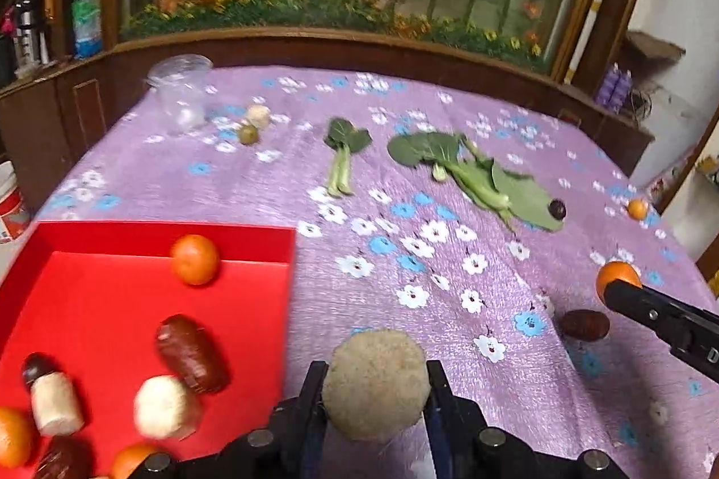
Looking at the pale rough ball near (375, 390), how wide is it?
Best guess: 1.2 inches.
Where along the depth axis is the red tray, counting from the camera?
Depth: 7.4 inches.
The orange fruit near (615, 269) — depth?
7.1 inches, roughly.
